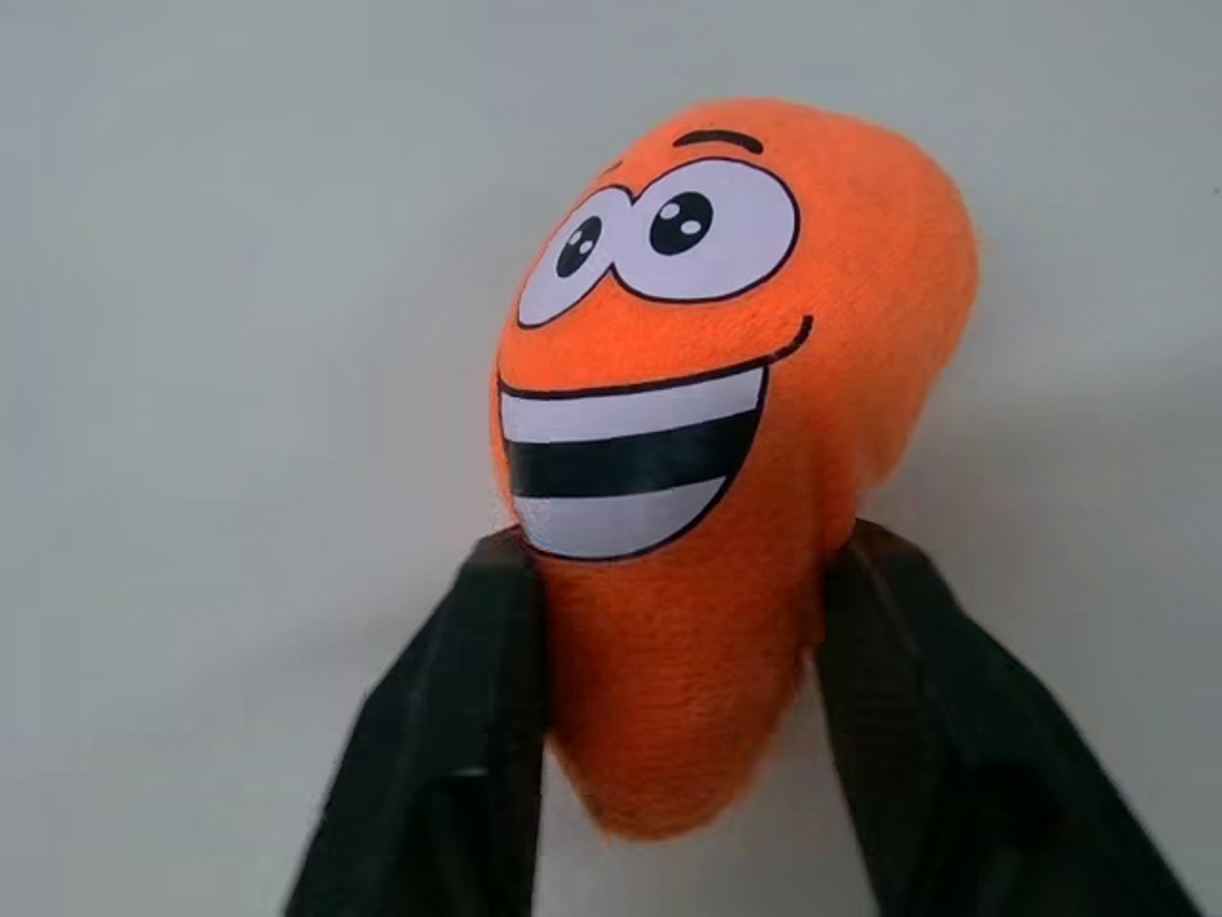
true width of the orange plush toy at column 736, row 323 (cm): 5.0
the orange plush toy at column 736, row 323 estimated length (cm): 8.3
the orange plush toy at column 736, row 323 camera depth (cm): 8.4
